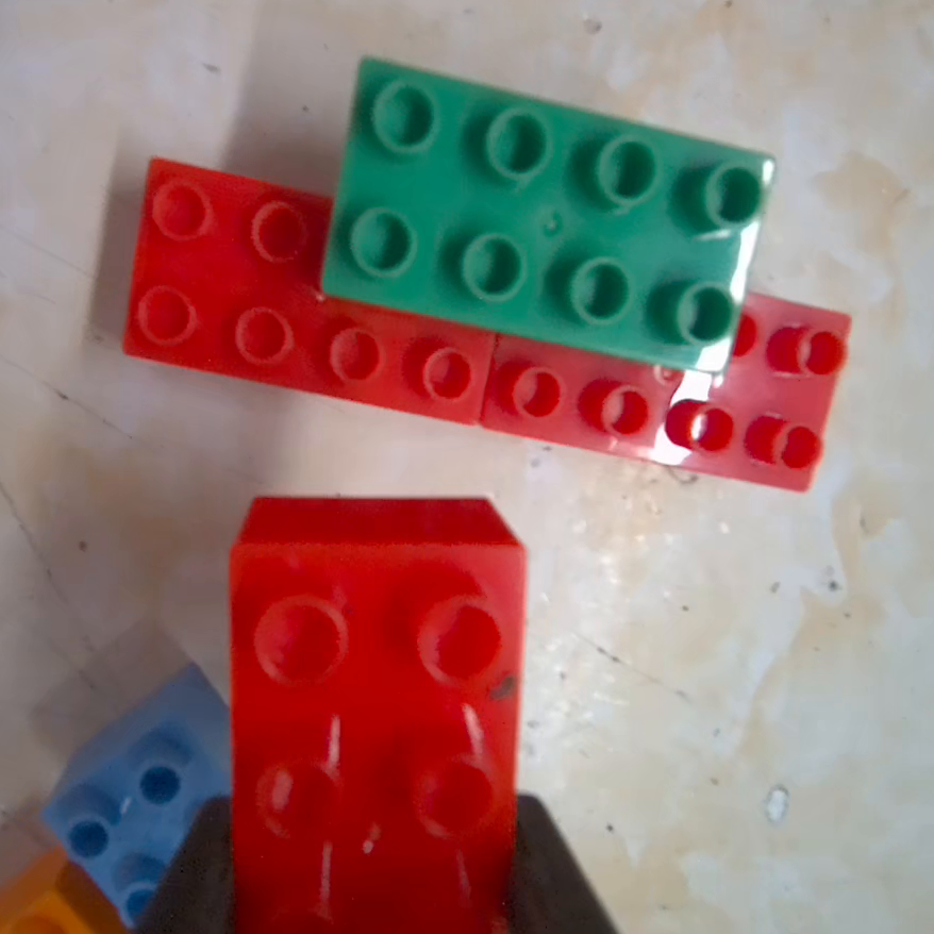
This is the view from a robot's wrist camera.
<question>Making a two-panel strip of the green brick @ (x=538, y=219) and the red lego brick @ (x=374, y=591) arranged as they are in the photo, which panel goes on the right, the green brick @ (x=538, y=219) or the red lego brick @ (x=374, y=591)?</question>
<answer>The green brick.</answer>
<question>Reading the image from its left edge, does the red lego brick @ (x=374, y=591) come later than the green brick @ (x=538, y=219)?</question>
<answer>No.</answer>
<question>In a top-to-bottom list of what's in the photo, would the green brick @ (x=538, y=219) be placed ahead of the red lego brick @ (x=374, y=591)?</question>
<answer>Yes.</answer>
